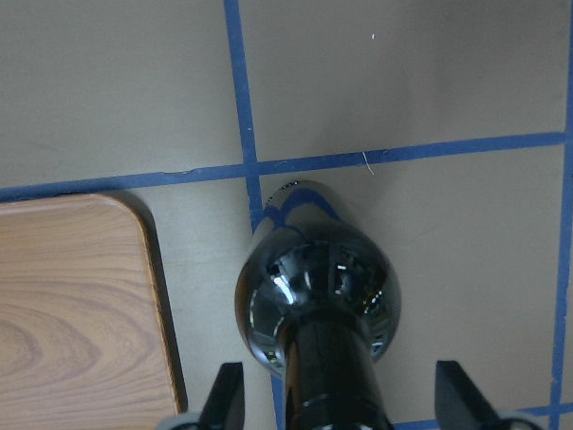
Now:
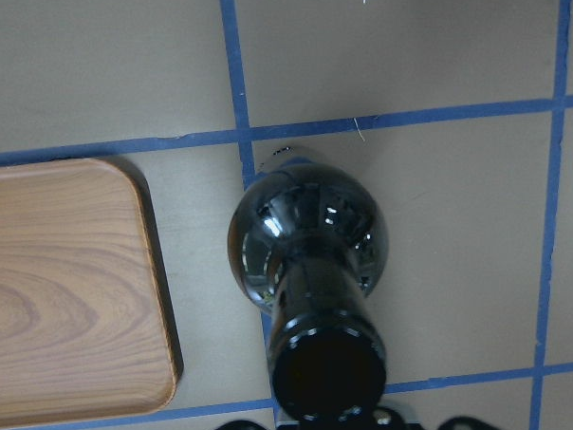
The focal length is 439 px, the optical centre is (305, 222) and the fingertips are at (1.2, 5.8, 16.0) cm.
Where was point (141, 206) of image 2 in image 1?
[147, 242]
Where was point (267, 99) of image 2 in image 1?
[275, 134]
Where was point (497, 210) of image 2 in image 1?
[510, 244]
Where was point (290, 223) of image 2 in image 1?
[302, 291]
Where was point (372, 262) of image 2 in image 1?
[385, 319]
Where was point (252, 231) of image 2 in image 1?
[261, 287]
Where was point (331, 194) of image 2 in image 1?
[340, 251]
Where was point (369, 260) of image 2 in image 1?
[382, 317]
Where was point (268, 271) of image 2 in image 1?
[278, 337]
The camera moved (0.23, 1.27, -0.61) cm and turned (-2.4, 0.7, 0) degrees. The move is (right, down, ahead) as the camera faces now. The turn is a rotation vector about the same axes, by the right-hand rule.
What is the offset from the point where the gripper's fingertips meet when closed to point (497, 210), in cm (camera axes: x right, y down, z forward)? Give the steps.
Same point in image 1: (510, 244)
Lens distortion: small
Without the rotation = (510, 244) rotated by (2.4, -0.7, 0) degrees = (503, 226)
Parallax in y = 226 - 210 = 16 px
Pixels from centre = 226 - 222 = 4 px
Depth = (focal length * move down - pixels from centre * move ahead) / parallax = (439 * 1.27 - 4 * (-0.61)) / 16 = (557.53 - (-2.44)) / 16 = 559.97 / 16 = 35.0 cm
Right of the camera = (x - centre x) * depth / focal length = (497 - 305) * 35.0 / 439 = 15.3 cm
Down from the camera = (y - centre y) * depth / focal length = (210 - 222) * 35.0 / 439 = -1.0 cm
From the fingertips = (right, down, depth) - fingertips = (15.3, -1.0, 35.0) - (1.2, 5.8, 16.0) = (14.1, -6.8, 19.0) cm
Between the fingers? no
